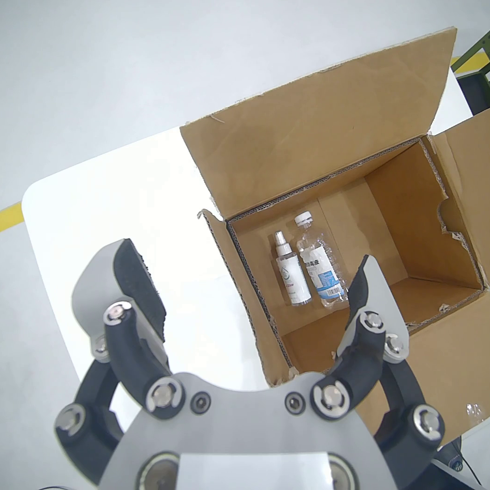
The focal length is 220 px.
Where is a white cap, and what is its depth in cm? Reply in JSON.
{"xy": [305, 218], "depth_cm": 40.2}
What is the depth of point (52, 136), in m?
1.047
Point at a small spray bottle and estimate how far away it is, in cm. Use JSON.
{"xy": [292, 274], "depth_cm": 39.9}
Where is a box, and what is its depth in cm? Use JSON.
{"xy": [340, 144], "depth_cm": 25.4}
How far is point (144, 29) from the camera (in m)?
1.077
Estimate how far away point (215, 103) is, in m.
1.084
